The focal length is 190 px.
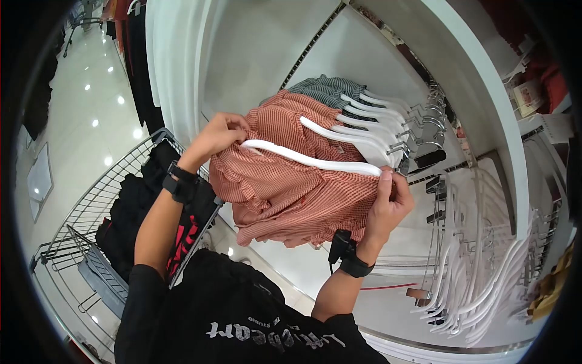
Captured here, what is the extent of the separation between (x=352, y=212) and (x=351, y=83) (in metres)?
0.327

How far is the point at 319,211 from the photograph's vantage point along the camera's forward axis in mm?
346

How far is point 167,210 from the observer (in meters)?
0.232

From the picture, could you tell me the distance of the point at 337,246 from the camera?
12.43 inches

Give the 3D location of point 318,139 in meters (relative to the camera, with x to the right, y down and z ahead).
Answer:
(0.036, -0.076, 0.337)

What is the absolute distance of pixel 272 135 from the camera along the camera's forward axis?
36.5 centimetres

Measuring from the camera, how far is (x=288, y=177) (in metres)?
0.321

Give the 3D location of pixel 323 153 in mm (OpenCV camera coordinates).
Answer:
(48, -52, 350)

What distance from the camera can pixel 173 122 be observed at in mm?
566

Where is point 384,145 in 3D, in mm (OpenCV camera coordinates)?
(137, -57, 272)

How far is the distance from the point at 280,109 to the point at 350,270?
0.310 metres

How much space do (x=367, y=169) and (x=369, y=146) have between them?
0.049 meters

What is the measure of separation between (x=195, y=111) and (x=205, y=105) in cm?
86.6

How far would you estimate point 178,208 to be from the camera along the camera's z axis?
10.05 inches

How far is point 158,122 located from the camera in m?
0.722

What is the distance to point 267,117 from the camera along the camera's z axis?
13.54 inches
